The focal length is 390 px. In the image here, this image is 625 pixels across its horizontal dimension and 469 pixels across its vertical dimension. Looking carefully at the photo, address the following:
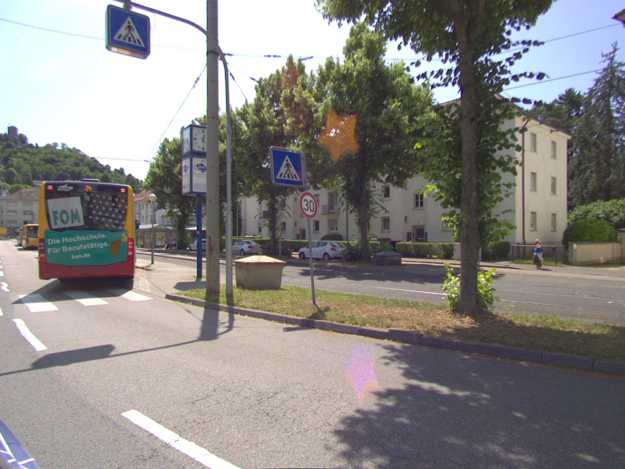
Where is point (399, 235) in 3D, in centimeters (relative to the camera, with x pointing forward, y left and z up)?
(3562, -791, -10)

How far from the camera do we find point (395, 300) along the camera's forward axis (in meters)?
9.57

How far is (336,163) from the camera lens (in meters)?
22.8

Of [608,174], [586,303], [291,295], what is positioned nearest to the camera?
[291,295]

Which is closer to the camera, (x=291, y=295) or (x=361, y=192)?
(x=291, y=295)

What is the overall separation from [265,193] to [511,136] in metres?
25.2

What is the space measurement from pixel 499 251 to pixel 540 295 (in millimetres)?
16018

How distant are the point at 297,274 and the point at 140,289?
7253 mm

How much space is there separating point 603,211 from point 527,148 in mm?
34912

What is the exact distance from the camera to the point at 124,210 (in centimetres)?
1178

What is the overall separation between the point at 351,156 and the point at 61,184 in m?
16.1

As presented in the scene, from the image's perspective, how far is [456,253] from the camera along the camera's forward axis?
31390mm

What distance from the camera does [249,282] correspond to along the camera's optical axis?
34.7 feet

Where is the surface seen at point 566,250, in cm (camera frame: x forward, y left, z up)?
(2351, -1508, -95)

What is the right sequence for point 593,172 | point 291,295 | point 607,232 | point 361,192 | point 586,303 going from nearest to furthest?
point 291,295 < point 586,303 < point 361,192 < point 607,232 < point 593,172

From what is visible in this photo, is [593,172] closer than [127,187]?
No

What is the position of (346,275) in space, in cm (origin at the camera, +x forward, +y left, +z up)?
(1748, -151, -179)

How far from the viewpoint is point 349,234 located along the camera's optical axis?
40.5 metres

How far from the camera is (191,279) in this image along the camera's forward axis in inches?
550

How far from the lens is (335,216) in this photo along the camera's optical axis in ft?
139

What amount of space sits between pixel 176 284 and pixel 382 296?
659 centimetres

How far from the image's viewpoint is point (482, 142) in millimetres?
6704

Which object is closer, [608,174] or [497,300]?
[497,300]
